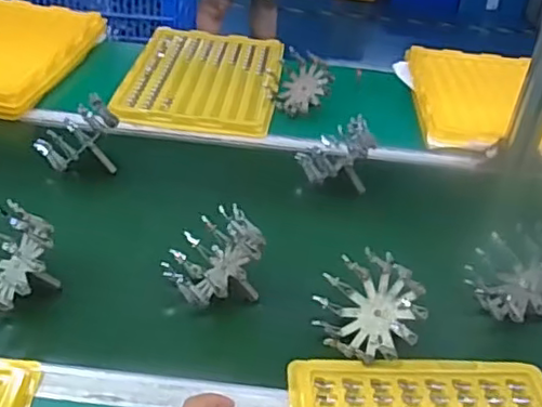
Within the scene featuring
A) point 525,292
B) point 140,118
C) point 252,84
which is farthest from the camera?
point 252,84

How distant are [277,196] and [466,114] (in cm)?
39.1

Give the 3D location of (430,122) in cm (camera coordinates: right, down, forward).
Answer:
(26.3, -13.3, 107.9)

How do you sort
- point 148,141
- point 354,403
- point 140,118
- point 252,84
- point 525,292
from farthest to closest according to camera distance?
point 252,84 > point 140,118 > point 148,141 > point 525,292 > point 354,403

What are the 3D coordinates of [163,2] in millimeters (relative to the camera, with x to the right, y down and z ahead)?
(-281, -526, 1713)

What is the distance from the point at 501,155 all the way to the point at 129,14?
1.12 metres

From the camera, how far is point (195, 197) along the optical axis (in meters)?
0.92

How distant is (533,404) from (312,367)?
0.22 m

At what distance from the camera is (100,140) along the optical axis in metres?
0.89

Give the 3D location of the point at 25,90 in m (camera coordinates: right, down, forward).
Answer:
(-0.386, -0.178, 1.023)

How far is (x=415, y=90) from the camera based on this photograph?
1.16m

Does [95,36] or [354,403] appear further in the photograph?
[95,36]

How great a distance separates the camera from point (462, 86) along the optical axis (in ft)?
4.03

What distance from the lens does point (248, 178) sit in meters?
0.93

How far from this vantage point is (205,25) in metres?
2.44

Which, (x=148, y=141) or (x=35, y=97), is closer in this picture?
(x=148, y=141)

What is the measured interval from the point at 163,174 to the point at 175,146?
43mm

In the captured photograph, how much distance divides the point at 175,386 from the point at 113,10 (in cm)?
136.7

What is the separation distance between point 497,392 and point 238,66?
789mm

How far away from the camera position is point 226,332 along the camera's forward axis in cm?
71.0

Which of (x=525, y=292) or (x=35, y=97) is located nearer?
(x=525, y=292)

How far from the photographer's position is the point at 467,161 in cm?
101.9

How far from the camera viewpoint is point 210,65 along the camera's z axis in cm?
121.7
